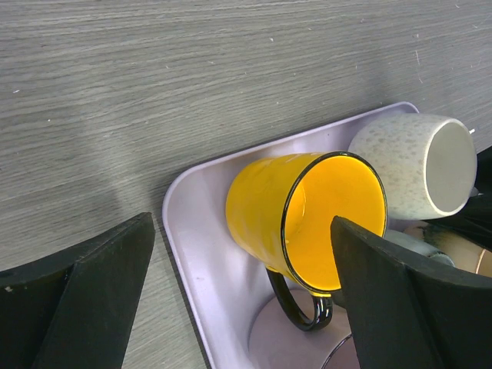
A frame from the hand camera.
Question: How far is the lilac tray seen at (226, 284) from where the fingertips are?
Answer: roughly 11 cm

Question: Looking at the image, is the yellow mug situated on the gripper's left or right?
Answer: Right!

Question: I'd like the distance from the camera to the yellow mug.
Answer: It's 16 cm away.

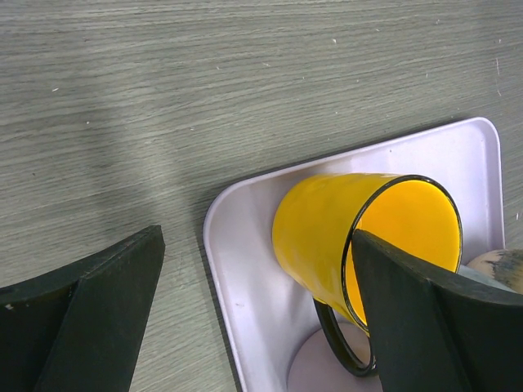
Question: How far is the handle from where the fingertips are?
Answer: roughly 11 cm

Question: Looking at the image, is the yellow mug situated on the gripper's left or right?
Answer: Right!

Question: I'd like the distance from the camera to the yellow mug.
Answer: It's 20 cm away.

